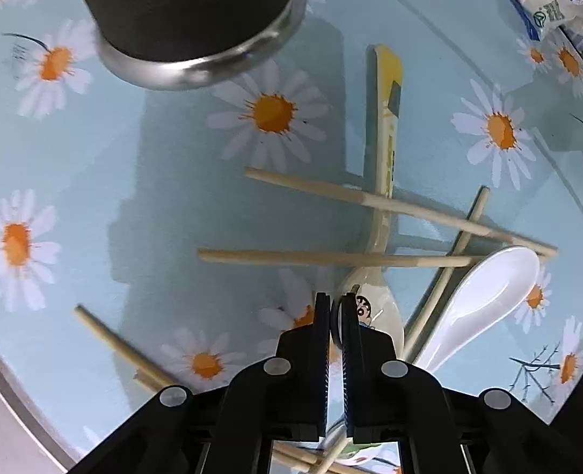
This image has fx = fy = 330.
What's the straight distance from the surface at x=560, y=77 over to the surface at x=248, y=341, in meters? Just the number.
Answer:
0.282
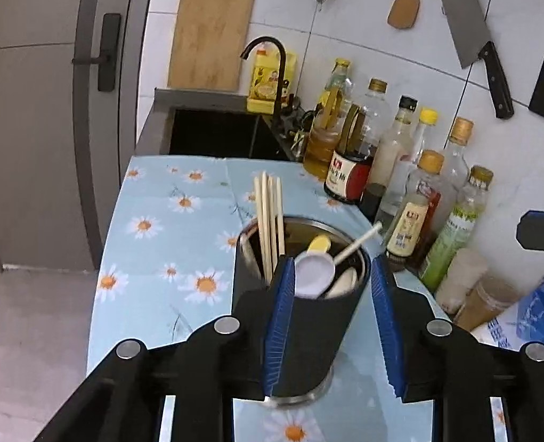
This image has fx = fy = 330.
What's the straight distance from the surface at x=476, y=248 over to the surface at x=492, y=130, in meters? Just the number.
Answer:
0.187
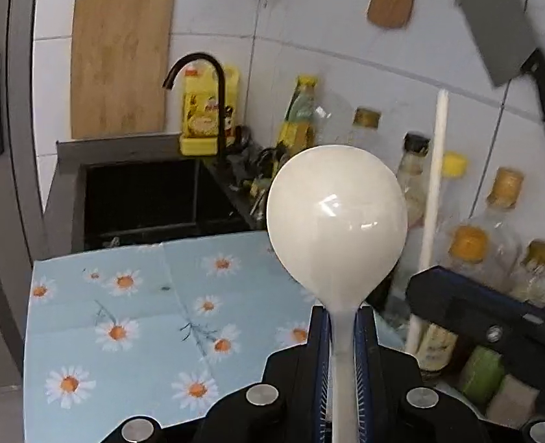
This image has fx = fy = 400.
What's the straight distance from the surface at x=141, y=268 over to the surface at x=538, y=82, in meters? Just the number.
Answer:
0.571
